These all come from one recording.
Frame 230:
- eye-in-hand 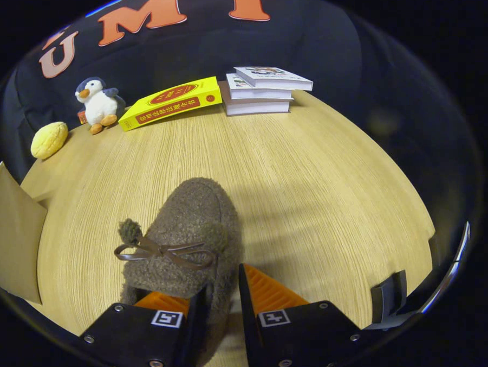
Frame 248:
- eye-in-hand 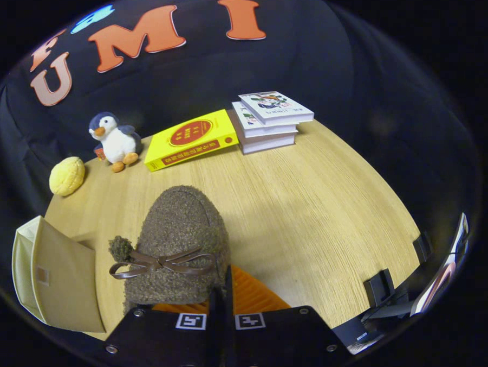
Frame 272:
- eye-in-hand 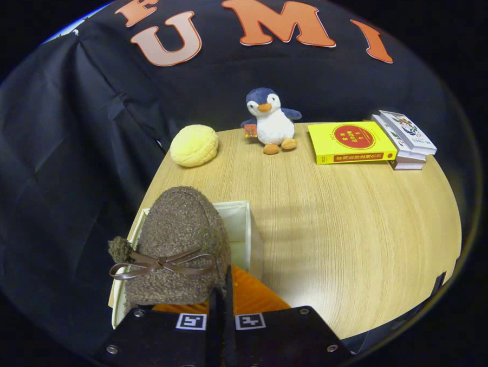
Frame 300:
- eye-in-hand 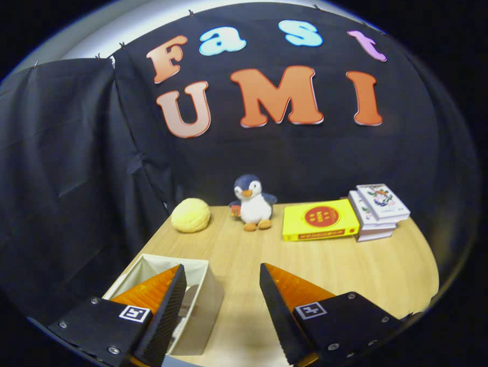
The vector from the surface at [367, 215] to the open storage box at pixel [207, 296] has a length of 22.6 in.
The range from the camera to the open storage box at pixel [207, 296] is 11.1 in.
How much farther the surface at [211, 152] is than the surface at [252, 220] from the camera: 8.7 in.
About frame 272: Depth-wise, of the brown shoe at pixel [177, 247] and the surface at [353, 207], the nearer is the brown shoe at pixel [177, 247].
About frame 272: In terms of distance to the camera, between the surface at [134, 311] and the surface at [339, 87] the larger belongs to the surface at [339, 87].
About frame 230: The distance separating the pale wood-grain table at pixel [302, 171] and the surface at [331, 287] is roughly 7.1 in.
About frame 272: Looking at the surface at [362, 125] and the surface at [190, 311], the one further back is the surface at [362, 125].
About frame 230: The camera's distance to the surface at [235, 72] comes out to 21.1 in.
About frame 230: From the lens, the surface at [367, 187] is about 9.2 in away.
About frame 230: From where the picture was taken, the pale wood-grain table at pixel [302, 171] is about 9.9 in away.
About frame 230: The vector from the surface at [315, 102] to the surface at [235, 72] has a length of 12.3 in.
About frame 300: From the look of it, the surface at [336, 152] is 27.2 in from the camera.
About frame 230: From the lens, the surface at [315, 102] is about 17.8 in away.
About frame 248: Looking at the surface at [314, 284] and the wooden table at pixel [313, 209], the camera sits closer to the surface at [314, 284].
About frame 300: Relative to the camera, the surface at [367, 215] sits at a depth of 20.1 in.
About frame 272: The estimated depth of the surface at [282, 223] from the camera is 15.2 in.
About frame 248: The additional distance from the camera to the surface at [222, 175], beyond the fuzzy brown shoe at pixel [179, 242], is 11.6 in.
